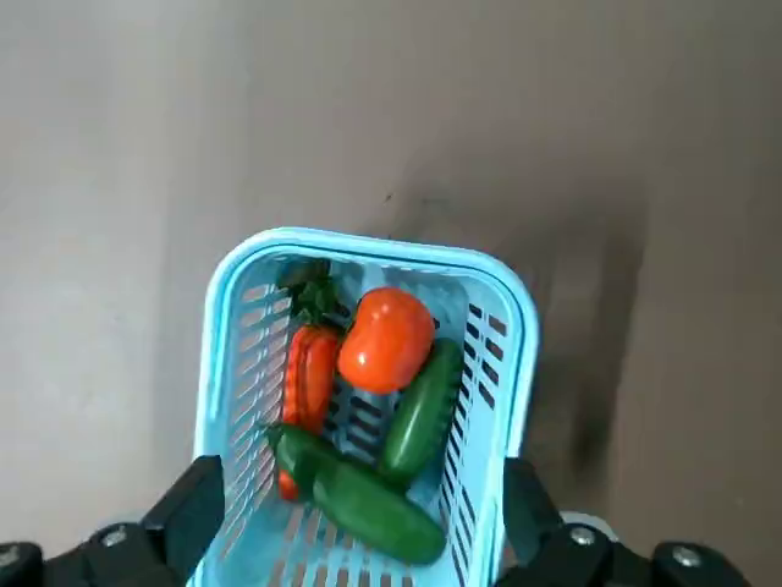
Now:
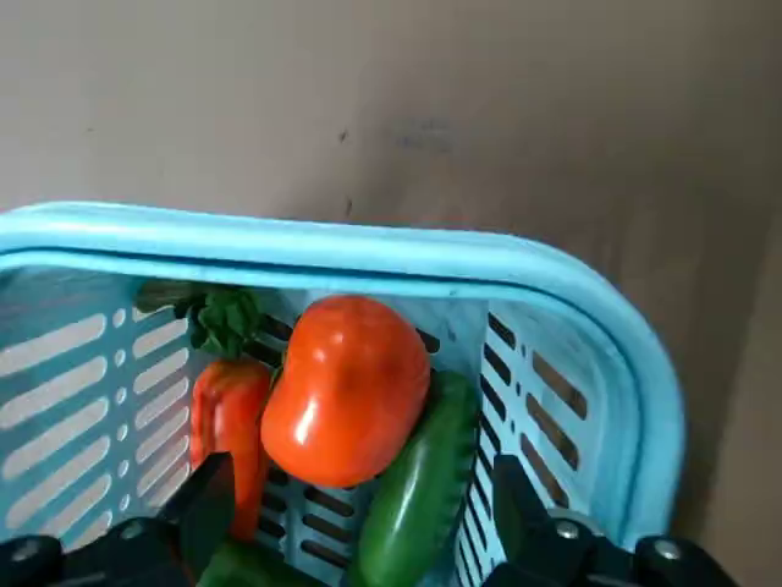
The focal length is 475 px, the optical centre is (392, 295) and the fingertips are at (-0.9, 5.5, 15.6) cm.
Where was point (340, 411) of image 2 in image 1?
[385, 346]
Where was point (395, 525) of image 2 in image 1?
[409, 427]
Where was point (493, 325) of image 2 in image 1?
[471, 310]
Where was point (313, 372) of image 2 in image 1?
[371, 324]
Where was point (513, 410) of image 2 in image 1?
[479, 351]
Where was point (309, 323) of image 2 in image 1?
[369, 298]
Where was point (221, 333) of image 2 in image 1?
[311, 307]
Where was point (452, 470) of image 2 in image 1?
[445, 396]
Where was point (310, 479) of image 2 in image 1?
[363, 386]
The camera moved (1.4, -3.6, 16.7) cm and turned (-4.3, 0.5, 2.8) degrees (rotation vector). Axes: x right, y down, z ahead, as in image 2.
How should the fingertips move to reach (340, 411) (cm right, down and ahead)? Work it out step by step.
Match in image 1: (385, 346)
Lens distortion: small
Corrected for the turn = (385, 346) rotated by (4.3, -0.5, -2.8) degrees = (383, 311)
Disparity in y = 311 - 411 = -100 px
Pixels from centre = 311 - 295 = 16 px
Depth = (focal length * move down - pixels from centre * move ahead) / disparity = (475 * (-3.6) - 16 * 16.7) / (-100) = (-1710 - 267.2) / (-100) = -1977.2 / (-100) = 19.8 cm
Right of the camera = (x - centre x) * depth / focal length = (340 - 392) * 19.8 / 475 = -2.2 cm
Down from the camera = (y - centre y) * depth / focal length = (411 - 295) * 19.8 / 475 = 4.8 cm
From the fingertips = (right, down, depth) - fingertips = (-2.2, 4.8, 19.8) - (-0.9, 5.5, 15.6) = (-1.3, -0.7, 4.2) cm
Would closing now pinch that exact spot? no
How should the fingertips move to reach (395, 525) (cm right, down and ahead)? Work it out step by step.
Match in image 1: (409, 427)
Lens distortion: small
Corrected for the turn = (409, 427) rotated by (4.3, -0.5, -2.8) degrees = (410, 388)
Disparity in y = 388 - 525 = -137 px
Pixels from centre = 388 - 295 = 93 px
Depth = (focal length * move down - pixels from centre * move ahead) / disparity = (475 * (-3.6) - 93 * 16.7) / (-137) = (-1710 - 1553.1) / (-137) = -3263.1 / (-137) = 23.8 cm
Right of the camera = (x - centre x) * depth / focal length = (395 - 392) * 23.8 / 475 = 0.2 cm
Down from the camera = (y - centre y) * depth / focal length = (525 - 295) * 23.8 / 475 = 11.5 cm
From the fingertips = (right, down, depth) - fingertips = (0.2, 11.5, 23.8) - (-0.9, 5.5, 15.6) = (1.1, 6.0, 8.2) cm
Would closing now pinch that exact spot? no
